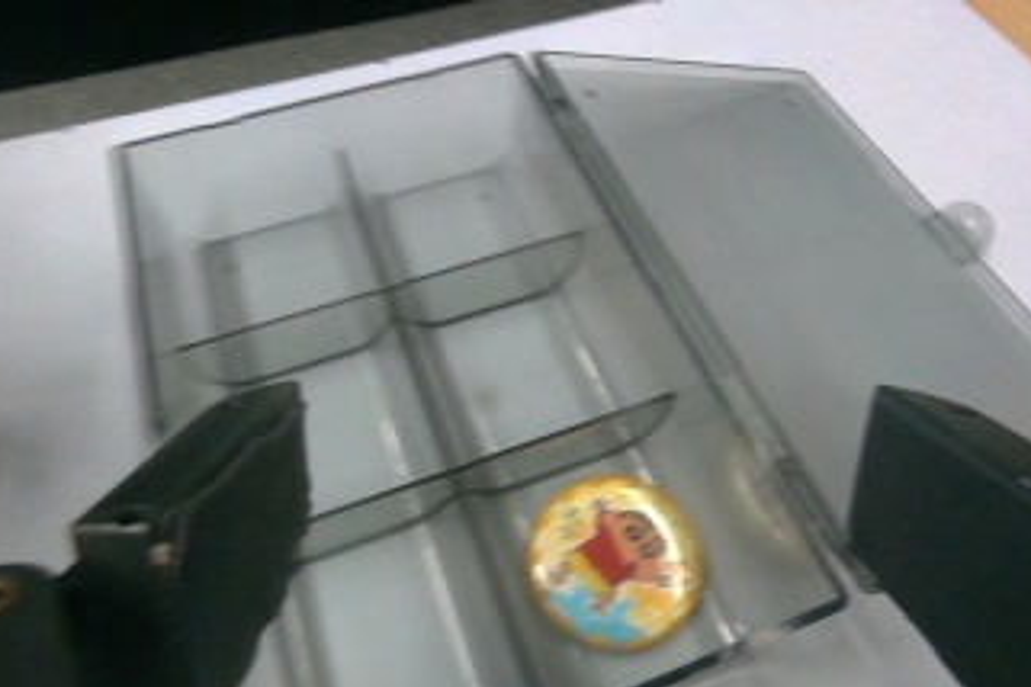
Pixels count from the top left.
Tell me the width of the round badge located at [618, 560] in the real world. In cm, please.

About 4.3 cm

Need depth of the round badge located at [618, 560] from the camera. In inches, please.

About 7.0 in

